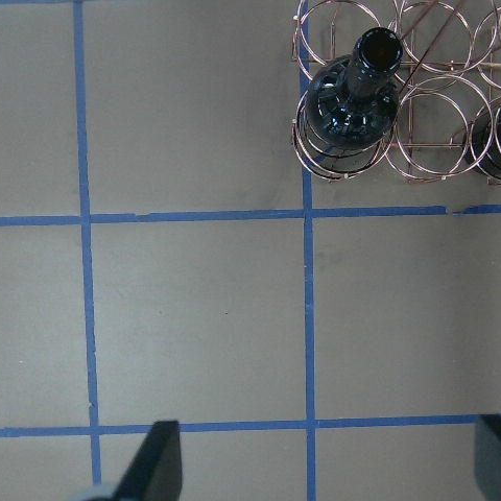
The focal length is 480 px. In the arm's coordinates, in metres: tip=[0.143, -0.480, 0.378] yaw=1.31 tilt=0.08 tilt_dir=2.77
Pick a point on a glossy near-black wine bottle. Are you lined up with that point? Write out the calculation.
Glossy near-black wine bottle: at (352, 94)
Going straight down, the gripper lands at: (297, 299)
Error right in the image ≈ 0.035 m
Error up in the image ≈ 0.163 m
Image right, in the arm's axes = (cos(yaw), sin(yaw)) = (cos(1.31), sin(1.31)) = (0.258, 0.966)
Image up, in the arm's axes = (-sin(yaw), cos(yaw)) = (-0.966, 0.258)
Move = error right · image right + error up · image up = 0.035 · (0.258, 0.966) + 0.163 · (-0.966, 0.258) = (-0.148, 0.076) m
Goal = tip + move = (0.143, -0.480) + (-0.148, 0.076) = (-0.005, -0.404) m
Length of the move = √((-0.148)² + 0.076²) = 0.166 m
Lined up (within 0.02 m)? 0.166 ≥ 0.02, so no
